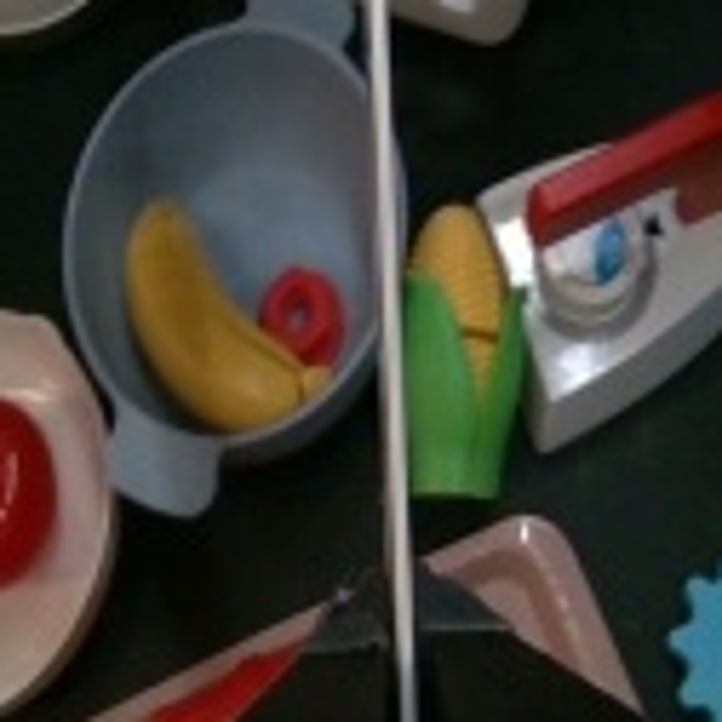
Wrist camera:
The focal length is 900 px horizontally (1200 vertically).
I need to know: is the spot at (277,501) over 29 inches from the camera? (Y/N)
N
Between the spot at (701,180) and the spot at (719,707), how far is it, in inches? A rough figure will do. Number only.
5
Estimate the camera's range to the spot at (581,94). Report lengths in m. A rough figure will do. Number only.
0.39
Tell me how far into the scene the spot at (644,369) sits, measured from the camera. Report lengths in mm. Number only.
335
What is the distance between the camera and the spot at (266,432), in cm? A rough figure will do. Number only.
30
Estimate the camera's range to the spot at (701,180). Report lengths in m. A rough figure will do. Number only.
0.32
